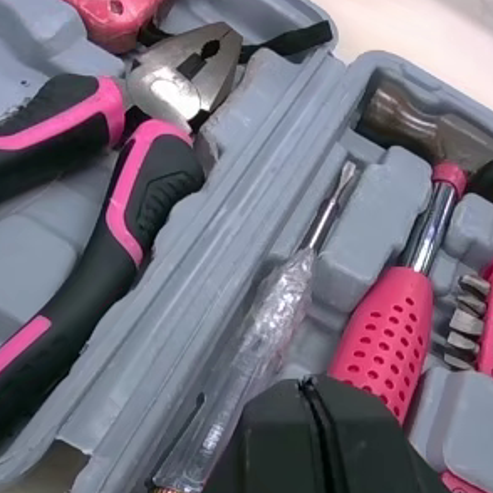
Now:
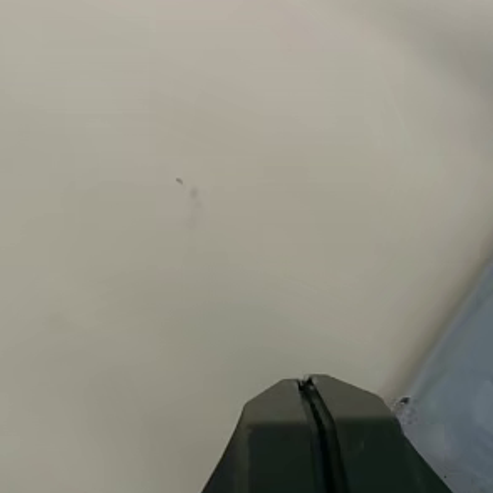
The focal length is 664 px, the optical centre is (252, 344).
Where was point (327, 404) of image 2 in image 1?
on the gripper
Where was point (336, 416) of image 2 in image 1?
on the gripper
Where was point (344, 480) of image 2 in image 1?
on the gripper
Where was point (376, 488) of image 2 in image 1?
on the gripper
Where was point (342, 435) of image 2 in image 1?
on the gripper
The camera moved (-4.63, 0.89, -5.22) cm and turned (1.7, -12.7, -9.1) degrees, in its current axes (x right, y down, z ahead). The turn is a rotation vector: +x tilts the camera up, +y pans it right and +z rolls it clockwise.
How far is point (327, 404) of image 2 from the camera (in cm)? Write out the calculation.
Match in image 1: it moves with the camera, so can't triangulate
Estimated depth: about 7.8 cm
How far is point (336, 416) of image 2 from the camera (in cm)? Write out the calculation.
Match in image 1: it moves with the camera, so can't triangulate
Estimated depth: about 7.5 cm
